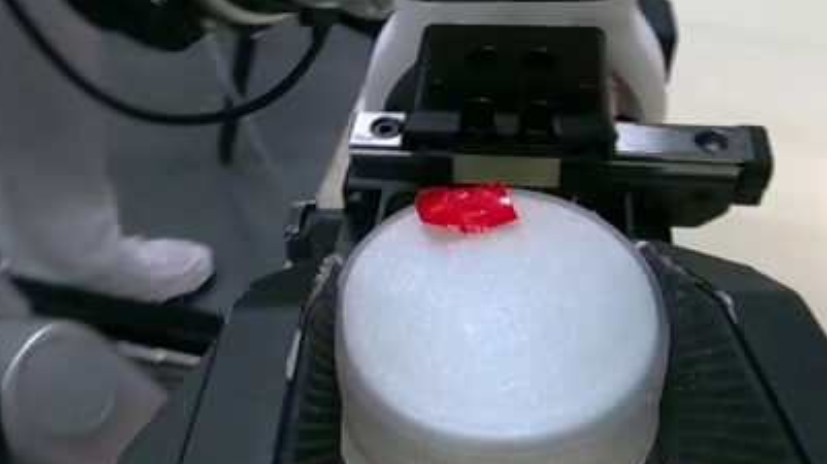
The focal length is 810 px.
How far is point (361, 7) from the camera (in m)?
0.284
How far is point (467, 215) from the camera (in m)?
0.098
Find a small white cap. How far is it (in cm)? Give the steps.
Location: (504, 353)
Opposite edges: (341, 389), (664, 368)
Apparent span = √((664 - 341)² + (389 - 368)²) = 324 px
Real span ≈ 3.5 cm
Depth = focal length × real span / apparent span = 810 × 3.5 / 324 = 8.8 cm
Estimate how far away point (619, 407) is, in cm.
8.1
